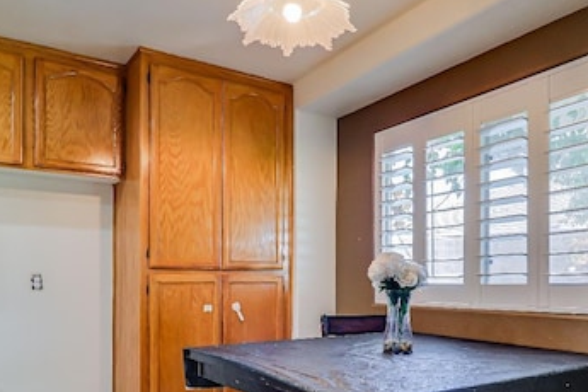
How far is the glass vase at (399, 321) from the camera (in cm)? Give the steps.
Edge pixels: (398, 288), (397, 353)
Real size ~ 26.0 cm
Apparent size = sqrt((398 - 397)**2 + (353 - 288)**2) = 65 px
Focal length ~ 550 px
Depth = focal length * real size / apparent size = 550 * 26.0 / 65 = 220.0 cm
